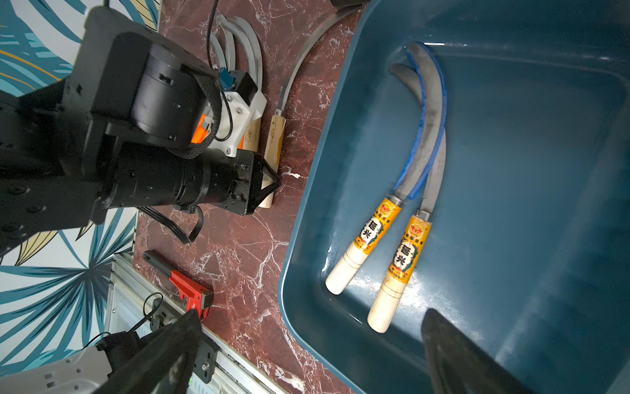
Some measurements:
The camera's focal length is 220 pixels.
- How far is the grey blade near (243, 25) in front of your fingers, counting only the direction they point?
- 0.381 metres
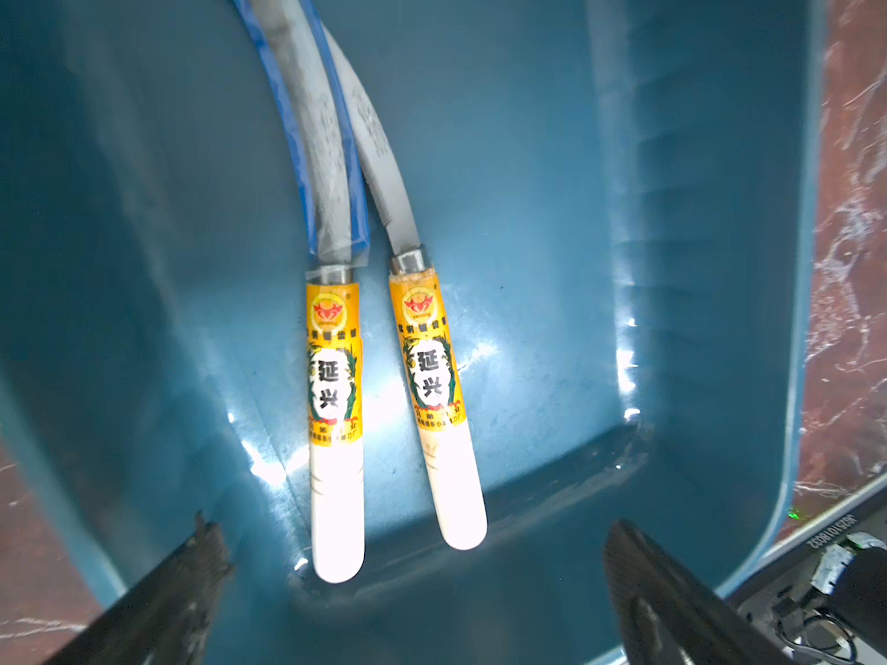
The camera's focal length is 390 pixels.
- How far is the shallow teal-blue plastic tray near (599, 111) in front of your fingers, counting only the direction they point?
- 0.141 metres
